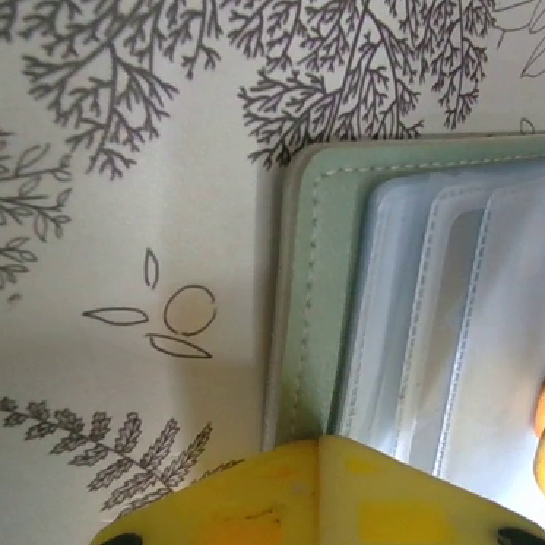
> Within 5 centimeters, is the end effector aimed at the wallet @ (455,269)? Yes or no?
yes
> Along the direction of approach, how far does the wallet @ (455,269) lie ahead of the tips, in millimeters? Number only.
18
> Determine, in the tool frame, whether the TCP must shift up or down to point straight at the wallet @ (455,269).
up
